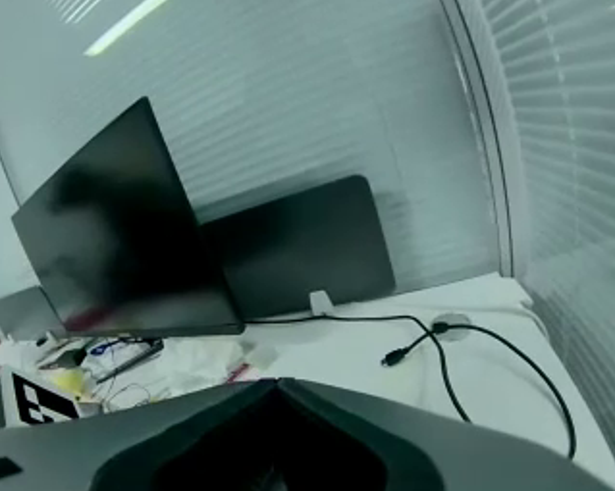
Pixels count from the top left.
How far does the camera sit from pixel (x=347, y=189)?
The camera is 47.6 centimetres from pixel (x=347, y=189).
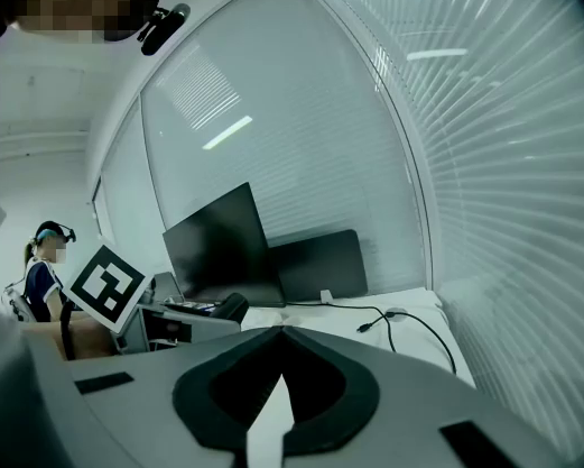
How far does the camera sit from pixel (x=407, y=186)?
The camera is 47.5 centimetres from pixel (x=407, y=186).
